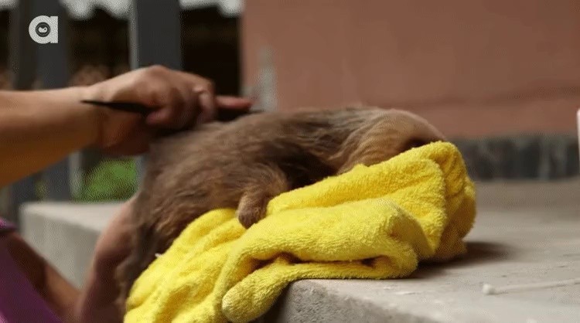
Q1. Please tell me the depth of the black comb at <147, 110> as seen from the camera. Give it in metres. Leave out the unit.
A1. 1.29

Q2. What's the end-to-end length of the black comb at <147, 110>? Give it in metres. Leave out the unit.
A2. 0.18

